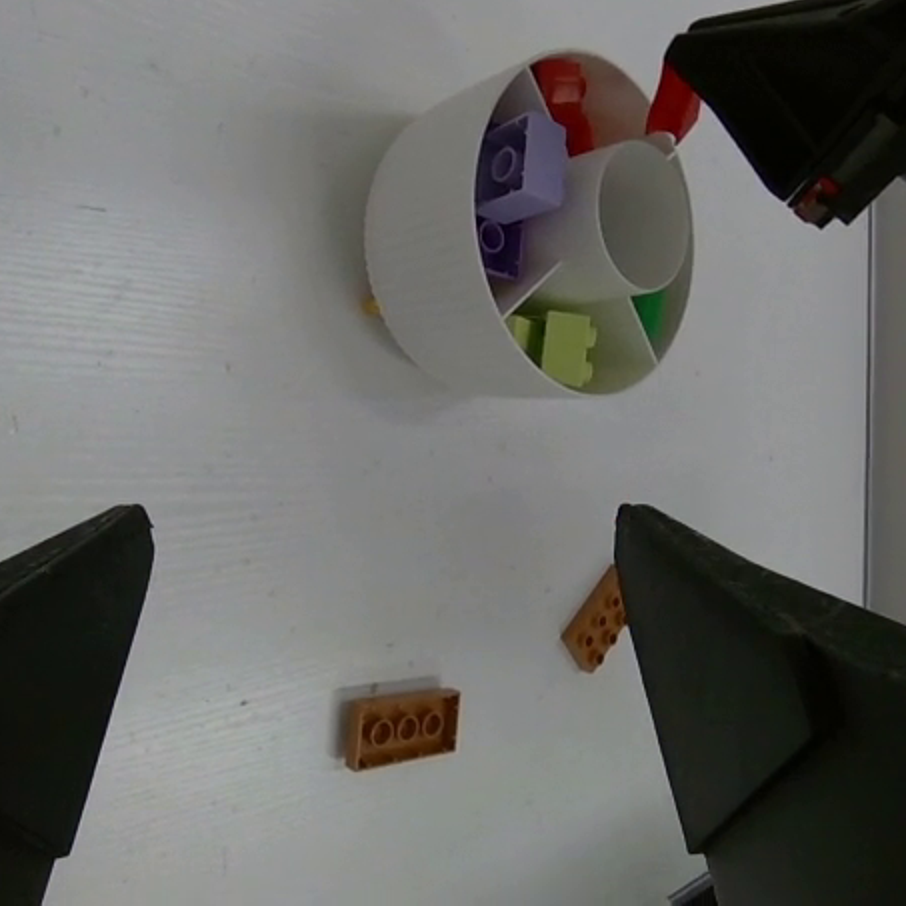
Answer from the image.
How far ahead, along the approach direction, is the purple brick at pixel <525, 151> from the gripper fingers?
around 18.4 centimeters

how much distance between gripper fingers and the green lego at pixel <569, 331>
around 21.9 centimeters

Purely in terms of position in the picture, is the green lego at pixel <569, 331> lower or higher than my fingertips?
higher

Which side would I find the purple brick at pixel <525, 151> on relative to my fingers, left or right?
right

